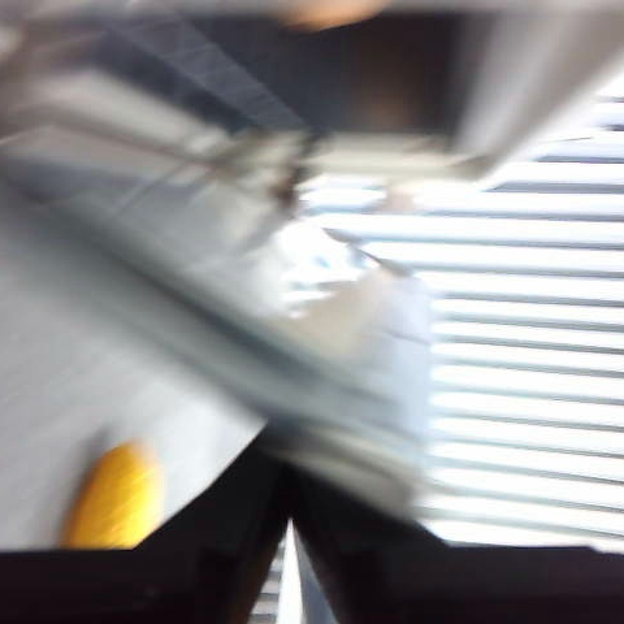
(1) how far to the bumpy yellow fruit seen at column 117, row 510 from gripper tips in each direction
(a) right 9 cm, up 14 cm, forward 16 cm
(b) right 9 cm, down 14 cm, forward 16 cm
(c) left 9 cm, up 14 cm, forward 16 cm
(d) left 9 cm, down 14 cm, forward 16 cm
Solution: d
